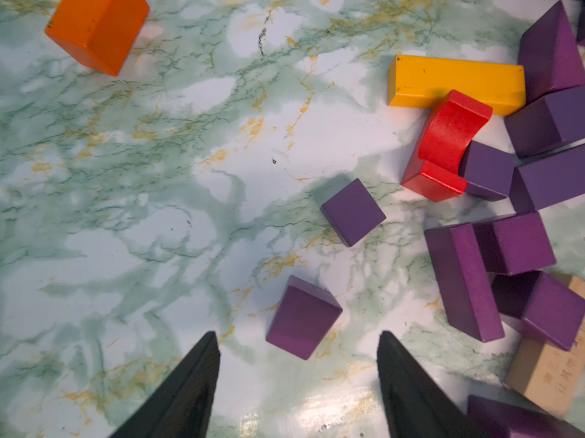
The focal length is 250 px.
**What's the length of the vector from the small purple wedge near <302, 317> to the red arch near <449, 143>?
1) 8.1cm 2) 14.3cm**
2) 14.3cm

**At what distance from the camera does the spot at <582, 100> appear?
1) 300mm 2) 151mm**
2) 151mm

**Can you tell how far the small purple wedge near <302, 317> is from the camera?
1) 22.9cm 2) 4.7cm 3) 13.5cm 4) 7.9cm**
3) 13.5cm

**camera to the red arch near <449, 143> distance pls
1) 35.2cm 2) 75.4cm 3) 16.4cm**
3) 16.4cm

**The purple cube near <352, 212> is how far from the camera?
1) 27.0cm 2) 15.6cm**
2) 15.6cm

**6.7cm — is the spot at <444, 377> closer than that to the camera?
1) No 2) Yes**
1) No

